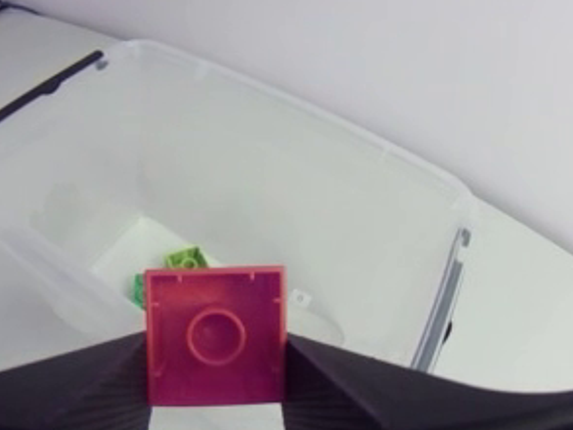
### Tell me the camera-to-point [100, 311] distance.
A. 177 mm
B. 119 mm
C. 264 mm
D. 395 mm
A

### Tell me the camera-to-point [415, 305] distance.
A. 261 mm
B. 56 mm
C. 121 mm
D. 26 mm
A

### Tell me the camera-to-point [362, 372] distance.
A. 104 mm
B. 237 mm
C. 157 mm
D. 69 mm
D

